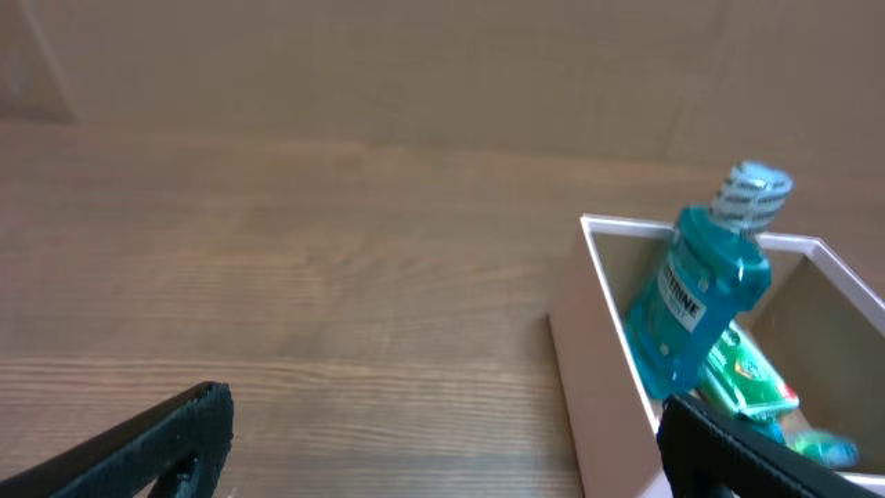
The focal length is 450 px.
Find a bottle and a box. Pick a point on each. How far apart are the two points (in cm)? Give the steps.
Bottle: at (708, 284), depth ≈ 26.8 cm
Box: at (816, 320), depth ≈ 32.7 cm
Difference in the image plane ≈ 12.0 cm
Depth difference = 32.7 − 26.8 = 5.9 cm
Straight-line distance = √(difference in the image plane² + depth difference²) = √(12.0² + 5.9²) = 13.4 cm
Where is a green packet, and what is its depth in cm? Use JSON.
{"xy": [741, 386], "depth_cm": 31.4}
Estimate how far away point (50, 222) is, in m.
0.427
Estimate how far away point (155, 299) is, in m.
0.363
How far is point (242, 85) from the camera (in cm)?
55.1
